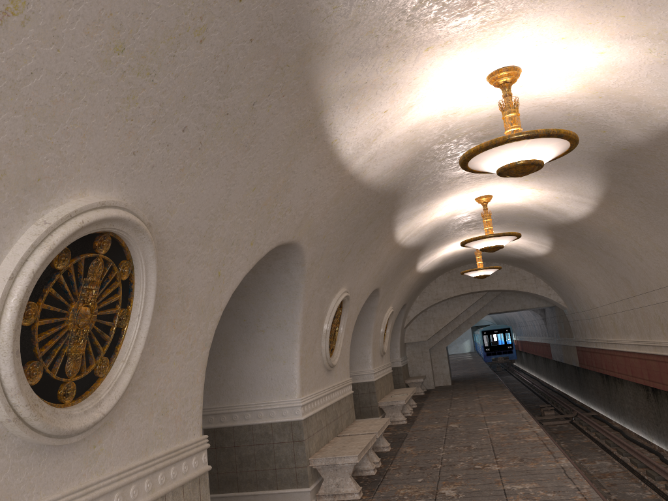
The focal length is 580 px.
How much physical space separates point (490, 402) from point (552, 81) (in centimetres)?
1090

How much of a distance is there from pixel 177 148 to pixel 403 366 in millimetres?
16749

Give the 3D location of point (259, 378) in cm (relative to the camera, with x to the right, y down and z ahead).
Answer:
(-92, 158, 715)

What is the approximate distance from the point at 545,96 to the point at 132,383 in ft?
15.2

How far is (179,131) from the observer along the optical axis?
125 inches

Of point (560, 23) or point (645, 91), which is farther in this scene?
point (645, 91)

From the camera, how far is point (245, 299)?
690 cm

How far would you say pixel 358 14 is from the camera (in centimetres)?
358

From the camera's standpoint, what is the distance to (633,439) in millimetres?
12864

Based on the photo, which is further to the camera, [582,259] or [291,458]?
[582,259]

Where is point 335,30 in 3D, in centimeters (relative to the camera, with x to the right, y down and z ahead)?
(1, -137, 361)

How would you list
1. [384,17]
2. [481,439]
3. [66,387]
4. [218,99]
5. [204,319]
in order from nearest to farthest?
[66,387]
[218,99]
[384,17]
[204,319]
[481,439]

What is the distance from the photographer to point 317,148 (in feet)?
15.8

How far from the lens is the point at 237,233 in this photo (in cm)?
447

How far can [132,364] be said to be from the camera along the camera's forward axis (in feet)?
10.9

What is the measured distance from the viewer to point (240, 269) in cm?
479

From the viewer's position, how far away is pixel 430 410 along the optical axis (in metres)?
14.3

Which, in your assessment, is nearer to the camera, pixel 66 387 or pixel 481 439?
pixel 66 387

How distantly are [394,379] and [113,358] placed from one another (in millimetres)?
16041

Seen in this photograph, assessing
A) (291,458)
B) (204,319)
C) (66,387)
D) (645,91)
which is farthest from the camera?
(291,458)

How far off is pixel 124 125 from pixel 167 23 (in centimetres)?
52

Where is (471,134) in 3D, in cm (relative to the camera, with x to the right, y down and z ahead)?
(157, -133, 660)

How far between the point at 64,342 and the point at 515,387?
29.0 m
